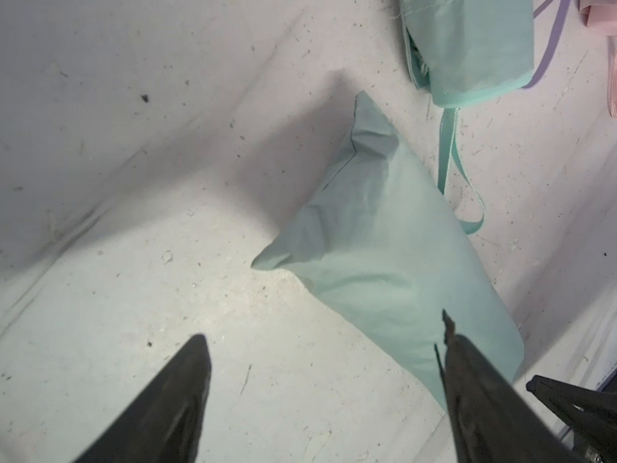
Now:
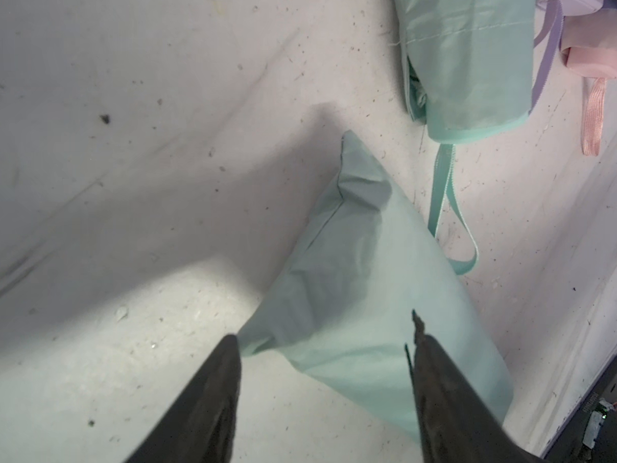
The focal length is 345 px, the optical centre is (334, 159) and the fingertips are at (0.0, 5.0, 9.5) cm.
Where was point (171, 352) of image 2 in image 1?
[208, 291]
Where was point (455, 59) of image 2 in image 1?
[449, 26]
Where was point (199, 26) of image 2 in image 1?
[215, 15]
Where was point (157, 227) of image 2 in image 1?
[191, 187]
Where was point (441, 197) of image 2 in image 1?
[447, 159]
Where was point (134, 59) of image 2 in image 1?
[164, 47]
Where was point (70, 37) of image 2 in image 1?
[113, 32]
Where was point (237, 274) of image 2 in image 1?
[260, 228]
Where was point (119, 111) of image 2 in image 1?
[155, 91]
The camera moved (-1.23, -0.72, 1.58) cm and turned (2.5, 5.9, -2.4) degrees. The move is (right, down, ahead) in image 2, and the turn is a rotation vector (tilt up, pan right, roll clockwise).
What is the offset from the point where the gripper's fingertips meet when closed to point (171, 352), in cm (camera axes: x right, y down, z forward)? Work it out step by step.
Match in image 1: (208, 291)
Lens distortion: small
With the camera's turn undone = (208, 291) rotated by (-2.5, -5.9, 2.4) degrees = (157, 309)
Disparity in y = 309 - 352 = -43 px
Pixels from centre = 309 - 159 = 150 px
Depth = (focal length * move down - pixels from centre * move ahead) / disparity = (345 * (-0.72) - 150 * 1.58) / (-43) = (-248.4 - 237) / (-43) = -485.4 / (-43) = 11.3 cm
Right of the camera ~ -5.3 cm
Down from the camera ~ 5.9 cm
Offset = (right, down, depth) - fingertips = (-5.3, 5.9, 11.3) - (0.0, 5.0, 9.5) = (-5.3, 0.9, 1.8) cm
Would closing now pinch that exact spot? no
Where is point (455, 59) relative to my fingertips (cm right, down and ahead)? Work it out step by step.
Match in image 1: (449, 26)
Lens distortion: small
With the camera's turn undone = (449, 26) rotated by (-2.5, -5.9, 2.4) degrees = (414, 50)
Disparity in x = 414 - 455 = -41 px
Pixels from centre = 414 - 334 = 80 px
Depth = (focal length * move right - pixels from centre * move ahead) / disparity = (345 * (-1.23) - 80 * 1.58) / (-41) = (-424.35 - 126.4) / (-41) = -550.75 / (-41) = 13.4 cm
Right of the camera ~ 4.7 cm
Down from the camera ~ -3.7 cm
Offset = (right, down, depth) - fingertips = (4.7, -3.7, 13.4) - (0.0, 5.0, 9.5) = (4.7, -8.7, 3.9) cm
Would closing now pinch that exact spot? no
